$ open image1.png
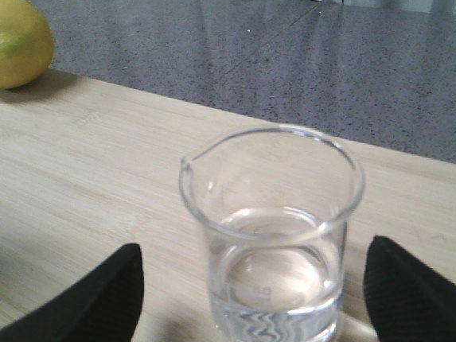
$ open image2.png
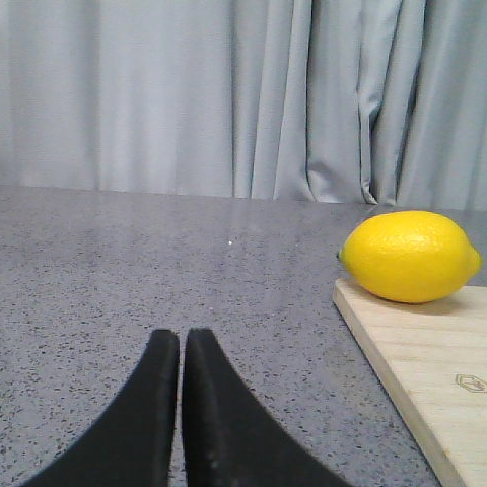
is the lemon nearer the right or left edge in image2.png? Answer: Right
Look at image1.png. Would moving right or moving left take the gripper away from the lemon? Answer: Right
